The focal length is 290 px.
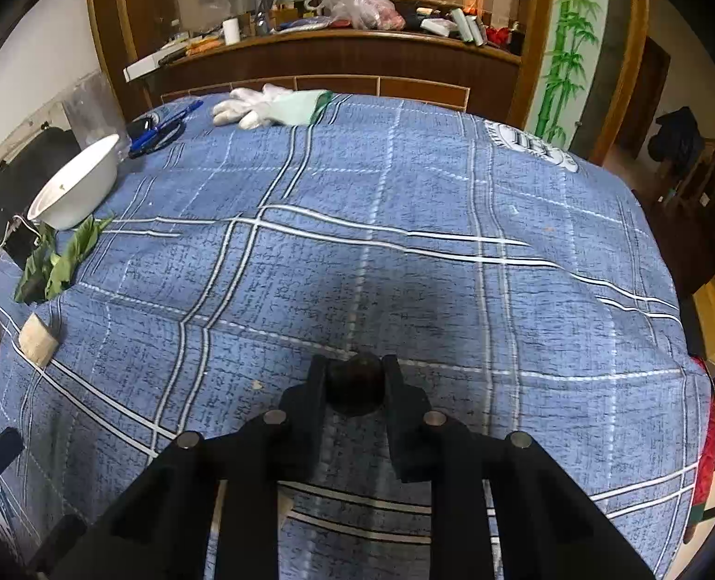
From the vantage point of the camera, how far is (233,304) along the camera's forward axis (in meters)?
0.135

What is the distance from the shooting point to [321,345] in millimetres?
124

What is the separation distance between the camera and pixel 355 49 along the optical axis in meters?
0.416

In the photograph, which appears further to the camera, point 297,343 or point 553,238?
point 553,238

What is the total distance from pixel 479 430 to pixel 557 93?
2.582ft

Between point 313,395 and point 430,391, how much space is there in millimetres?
51

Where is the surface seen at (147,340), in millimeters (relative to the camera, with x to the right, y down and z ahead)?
(-111, 27, 121)

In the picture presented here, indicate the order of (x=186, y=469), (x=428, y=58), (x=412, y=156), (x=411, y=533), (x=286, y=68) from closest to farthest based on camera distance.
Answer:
(x=186, y=469)
(x=411, y=533)
(x=412, y=156)
(x=428, y=58)
(x=286, y=68)

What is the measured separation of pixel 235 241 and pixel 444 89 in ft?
1.785

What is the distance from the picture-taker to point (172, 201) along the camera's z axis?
0.606ft

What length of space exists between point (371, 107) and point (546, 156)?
0.621 ft

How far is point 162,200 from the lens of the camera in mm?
188

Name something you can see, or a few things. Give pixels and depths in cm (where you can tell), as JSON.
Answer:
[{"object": "leaves", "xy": [63, 260]}, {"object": "cluttered wooden counter", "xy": [337, 47], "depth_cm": 41.6}, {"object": "blue checked tablecloth", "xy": [402, 219], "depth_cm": 16.7}, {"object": "bowl", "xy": [74, 186]}, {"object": "dark round fruit", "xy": [356, 389], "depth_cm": 10.5}]

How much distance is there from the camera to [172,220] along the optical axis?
17.2cm

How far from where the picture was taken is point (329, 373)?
108mm

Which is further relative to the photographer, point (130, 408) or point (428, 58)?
point (428, 58)

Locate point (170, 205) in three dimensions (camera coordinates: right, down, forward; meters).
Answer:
(-0.145, -0.066, 0.182)

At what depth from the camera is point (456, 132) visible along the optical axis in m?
0.221
